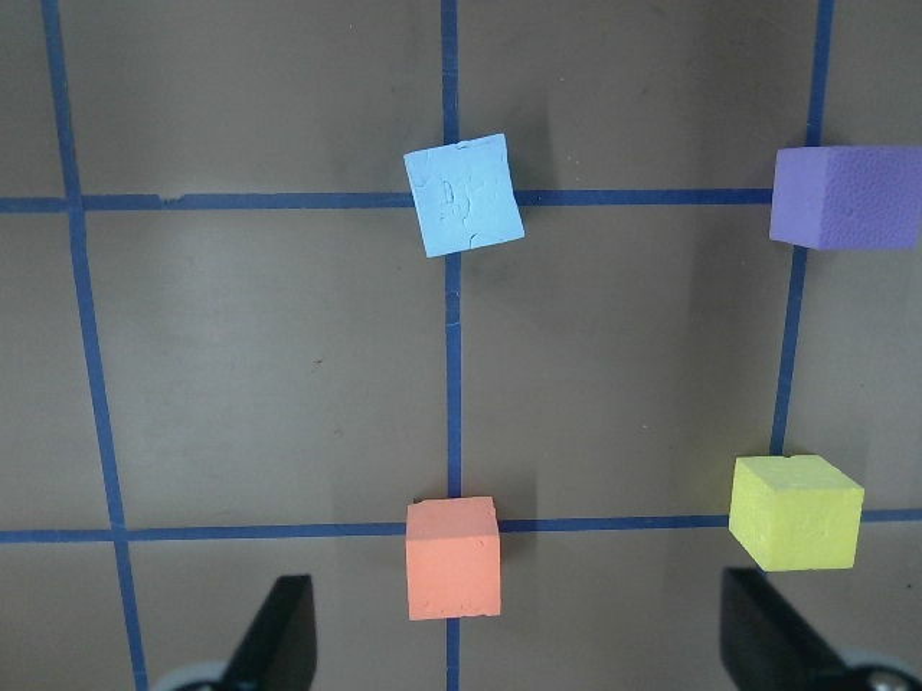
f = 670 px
Input: If the orange foam cube near (454, 557) is to end up where the purple foam cube near (843, 195) is now, must it go right or left in the camera view?
Output: Right.
Input: If the orange foam cube near (454, 557) slides left in the image, does the sideways gap between it and the purple foam cube near (843, 195) get smaller?
Output: No.
